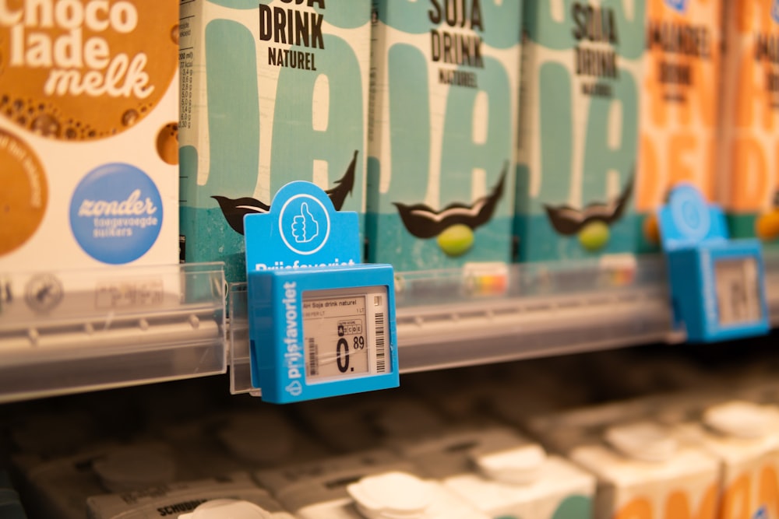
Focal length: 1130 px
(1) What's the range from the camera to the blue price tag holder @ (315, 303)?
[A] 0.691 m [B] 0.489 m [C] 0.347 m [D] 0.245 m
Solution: [B] 0.489 m
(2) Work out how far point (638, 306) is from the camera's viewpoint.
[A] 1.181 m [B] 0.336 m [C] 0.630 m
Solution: [C] 0.630 m
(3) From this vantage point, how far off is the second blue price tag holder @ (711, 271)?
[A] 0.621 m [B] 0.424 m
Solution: [A] 0.621 m
